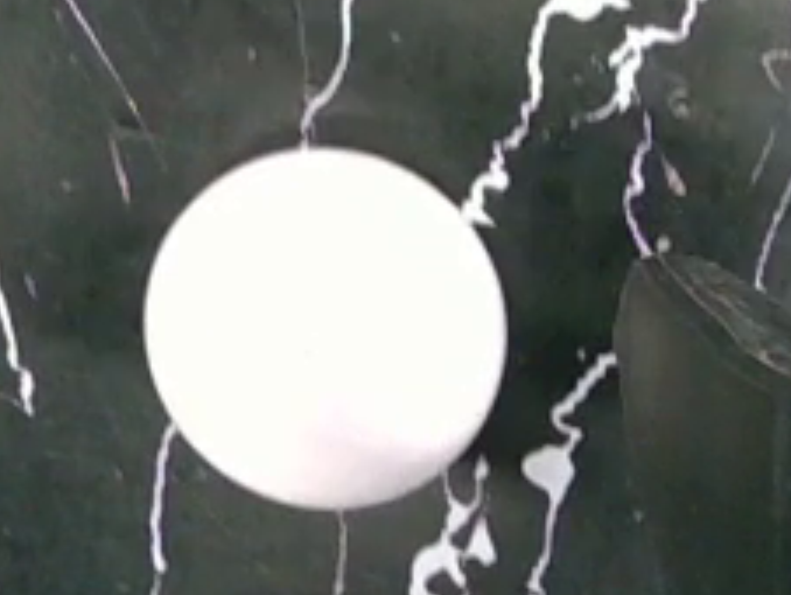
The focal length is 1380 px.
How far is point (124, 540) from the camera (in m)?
0.213
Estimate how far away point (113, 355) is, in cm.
21.0
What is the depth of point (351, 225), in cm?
18.4
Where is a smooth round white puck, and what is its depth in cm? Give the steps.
Position in the image: (327, 313)
Edge pixels: (196, 198), (456, 458)
Apparent size = sqrt((456 - 196)^2 + (458 - 198)^2) = 368 px
Physical size ≈ 4.9 cm
Distance from the camera = focal length * physical size / apparent size = 1380 * 4.9 / 368 = 18.4 cm
